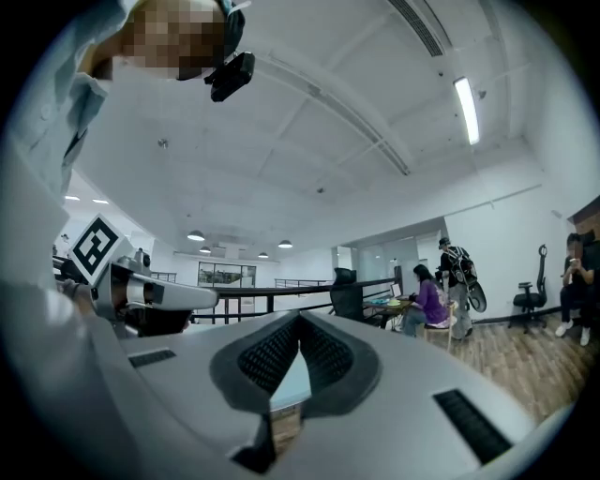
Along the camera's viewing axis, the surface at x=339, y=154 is 2.82 m out.
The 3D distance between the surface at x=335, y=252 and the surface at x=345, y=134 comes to 3.96 m.
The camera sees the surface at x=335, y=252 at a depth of 5.33 m.
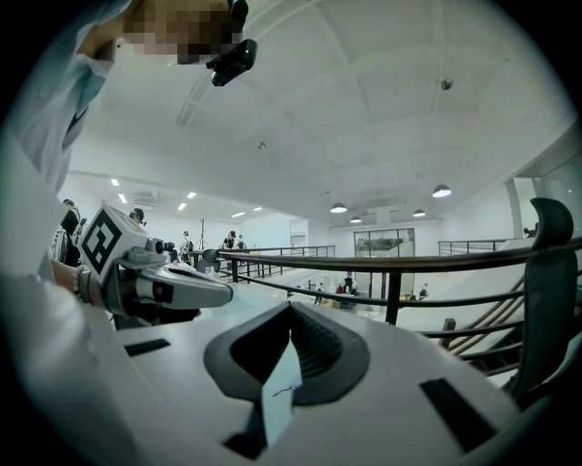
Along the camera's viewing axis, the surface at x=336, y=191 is 5.84 m out.
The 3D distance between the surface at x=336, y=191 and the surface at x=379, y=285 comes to 5.87 m.
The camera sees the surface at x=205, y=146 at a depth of 2.48 m.
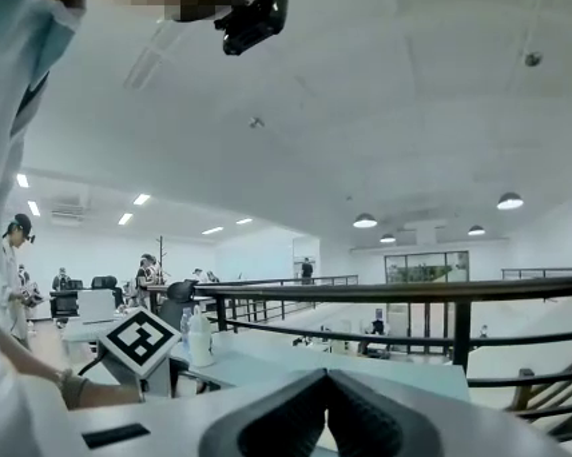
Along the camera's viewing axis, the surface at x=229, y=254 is 7.40 m out.
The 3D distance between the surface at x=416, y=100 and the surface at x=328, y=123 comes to 1.53 m.
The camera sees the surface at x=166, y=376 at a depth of 0.16 m.
